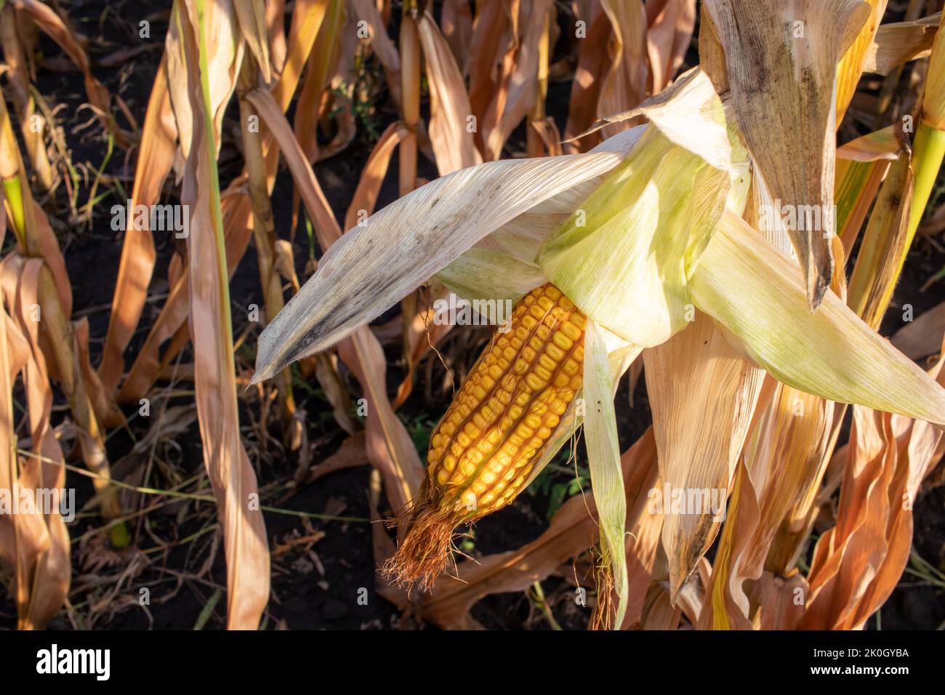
[request] To grasp the corn cob, what opening width is needed?
A. 97 mm
B. 187 mm
C. 359 mm
D. 51 mm
[reply] D
[request] I need the actual distance from the dry brown leaf at column 141, row 238 to the corn cob at column 495, row 430, not the on-screen one.
A. 1258 mm
B. 733 mm
C. 427 mm
[reply] C
